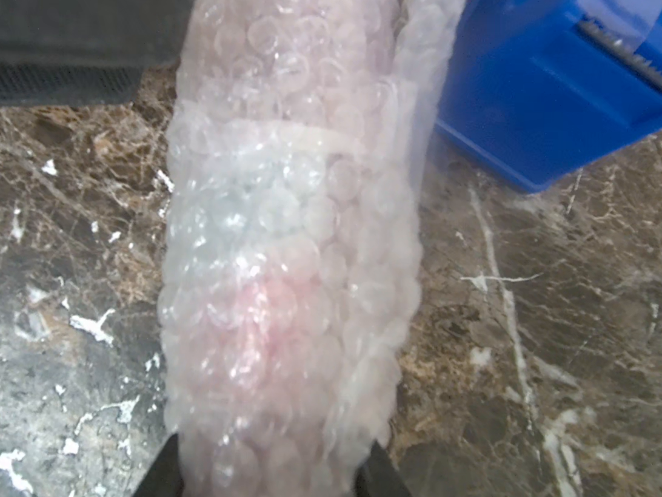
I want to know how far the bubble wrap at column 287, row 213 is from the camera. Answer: 0.086 m.
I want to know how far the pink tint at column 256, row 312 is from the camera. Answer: 0.081 m.
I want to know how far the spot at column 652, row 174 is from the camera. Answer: 0.195 m.
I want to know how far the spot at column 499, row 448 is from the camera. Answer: 0.169 m.
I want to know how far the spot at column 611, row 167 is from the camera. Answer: 0.190 m.
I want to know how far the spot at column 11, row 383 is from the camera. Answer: 0.123 m.
